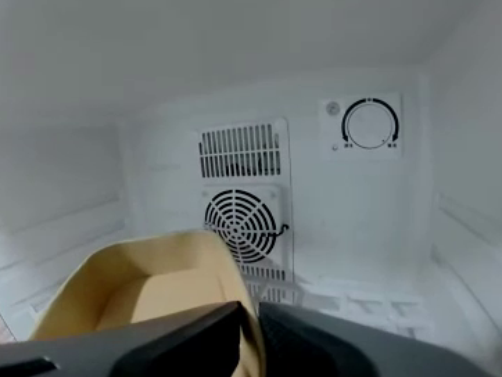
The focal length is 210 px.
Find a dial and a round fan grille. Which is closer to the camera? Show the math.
Dial: at (370, 124), depth ≈ 15.1 cm
Round fan grille: at (244, 221), depth ≈ 21.0 cm
Depths: 15.1 < 21.0
Closer: dial
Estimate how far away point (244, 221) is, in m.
0.210
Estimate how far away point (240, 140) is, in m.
0.199
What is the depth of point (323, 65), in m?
0.143
